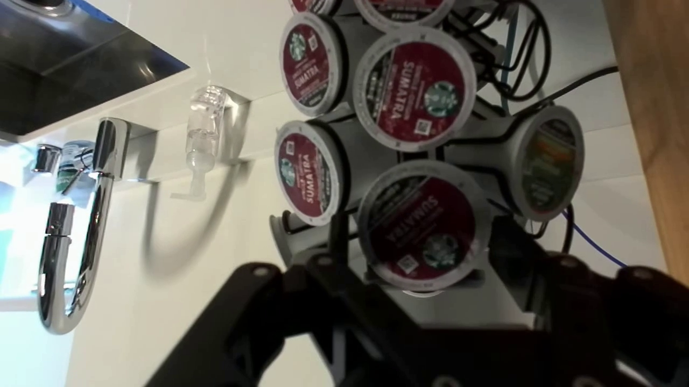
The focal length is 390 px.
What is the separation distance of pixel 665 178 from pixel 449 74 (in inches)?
7.26

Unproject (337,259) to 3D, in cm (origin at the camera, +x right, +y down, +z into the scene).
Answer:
(-0.3, 2.0, 12.4)

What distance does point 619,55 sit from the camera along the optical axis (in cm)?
28.8

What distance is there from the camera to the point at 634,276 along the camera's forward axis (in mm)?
113

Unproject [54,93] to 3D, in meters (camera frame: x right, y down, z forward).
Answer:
(-0.634, -0.220, 0.856)

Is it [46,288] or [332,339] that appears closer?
[332,339]

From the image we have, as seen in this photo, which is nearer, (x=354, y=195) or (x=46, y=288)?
(x=354, y=195)

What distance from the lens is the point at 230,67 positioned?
58.9 centimetres

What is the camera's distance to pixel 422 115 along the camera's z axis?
0.536 ft

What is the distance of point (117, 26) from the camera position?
2.474 ft

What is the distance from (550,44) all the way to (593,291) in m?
0.554

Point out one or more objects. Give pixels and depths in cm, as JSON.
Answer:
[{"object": "red-lidded Sumatra pod", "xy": [422, 221], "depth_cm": 14.6}]

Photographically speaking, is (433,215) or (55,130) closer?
(433,215)

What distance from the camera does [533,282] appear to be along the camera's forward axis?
0.130 meters

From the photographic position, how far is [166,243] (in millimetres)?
733

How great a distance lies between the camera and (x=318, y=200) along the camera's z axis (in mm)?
177

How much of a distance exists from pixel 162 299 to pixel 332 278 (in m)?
0.697

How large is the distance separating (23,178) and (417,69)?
1.155 metres
